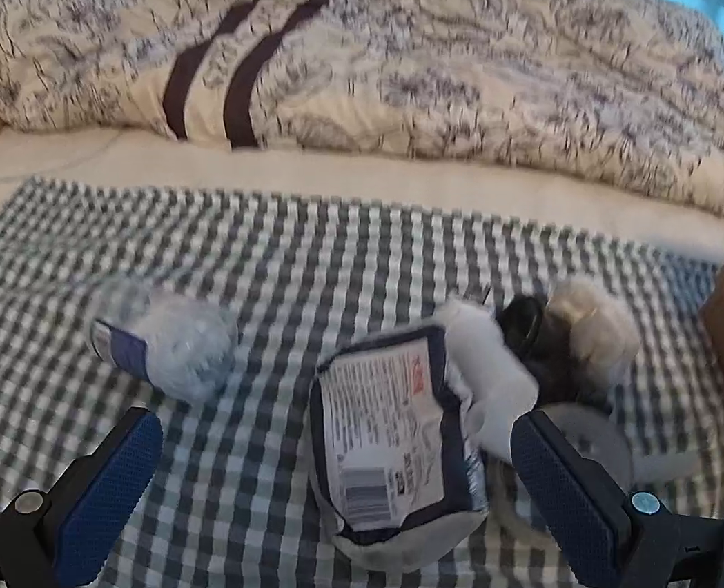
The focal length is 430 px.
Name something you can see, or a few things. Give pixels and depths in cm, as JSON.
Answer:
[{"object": "crumpled plastic bottle", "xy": [173, 344], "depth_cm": 22.5}, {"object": "soft wrapped packet", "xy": [394, 440], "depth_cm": 20.2}, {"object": "bunched patterned duvet", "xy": [422, 47], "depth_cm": 53.7}]

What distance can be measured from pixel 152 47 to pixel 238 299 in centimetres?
41.7

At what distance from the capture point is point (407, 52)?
20.36 inches

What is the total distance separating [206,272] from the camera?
318mm

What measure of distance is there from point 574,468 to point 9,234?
48.8 centimetres

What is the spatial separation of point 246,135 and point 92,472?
45.2 centimetres

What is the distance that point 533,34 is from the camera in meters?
0.583

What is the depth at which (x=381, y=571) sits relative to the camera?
18.3 centimetres

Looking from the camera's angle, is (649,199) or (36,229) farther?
(649,199)

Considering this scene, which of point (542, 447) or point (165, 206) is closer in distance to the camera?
point (542, 447)

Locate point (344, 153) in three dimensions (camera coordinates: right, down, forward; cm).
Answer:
(-1.9, -15.8, 46.0)

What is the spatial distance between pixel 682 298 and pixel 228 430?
1.331ft

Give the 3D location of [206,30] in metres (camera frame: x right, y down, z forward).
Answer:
(-0.222, -0.388, 0.505)

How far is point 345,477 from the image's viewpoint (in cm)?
19.8

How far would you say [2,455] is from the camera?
0.191 meters

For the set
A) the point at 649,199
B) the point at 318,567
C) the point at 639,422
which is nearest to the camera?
the point at 318,567

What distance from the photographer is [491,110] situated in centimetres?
42.0

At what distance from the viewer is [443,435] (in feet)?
0.626
